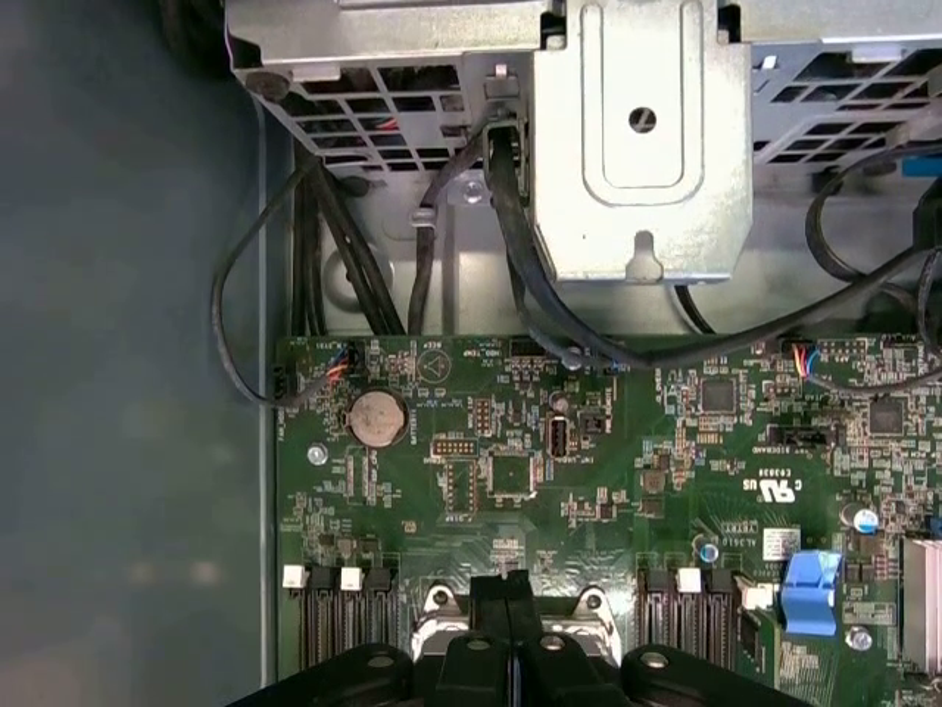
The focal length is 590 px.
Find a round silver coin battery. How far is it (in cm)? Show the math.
Location: (379, 416)
Opposite edges: (348, 419), (406, 419)
Apparent size = 406 - 348 = 58 px
True size: about 2.2 cm
Distance = focal length * true size / apparent size = 590 * 2.2 / 58 = 22.4 cm
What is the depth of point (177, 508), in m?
0.162
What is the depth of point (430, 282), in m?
0.230
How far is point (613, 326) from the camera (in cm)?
22.3
